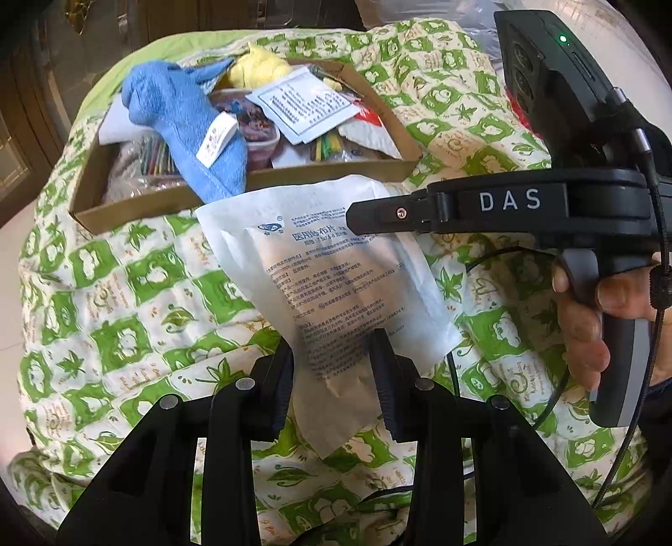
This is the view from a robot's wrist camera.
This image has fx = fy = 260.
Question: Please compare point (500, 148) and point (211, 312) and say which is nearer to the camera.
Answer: point (211, 312)

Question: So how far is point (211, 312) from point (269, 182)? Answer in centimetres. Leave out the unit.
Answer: 10.1

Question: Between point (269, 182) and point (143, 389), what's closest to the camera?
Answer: point (143, 389)

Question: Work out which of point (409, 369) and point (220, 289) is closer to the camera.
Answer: point (409, 369)

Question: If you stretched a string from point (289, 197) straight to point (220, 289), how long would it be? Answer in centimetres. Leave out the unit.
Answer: 7.4

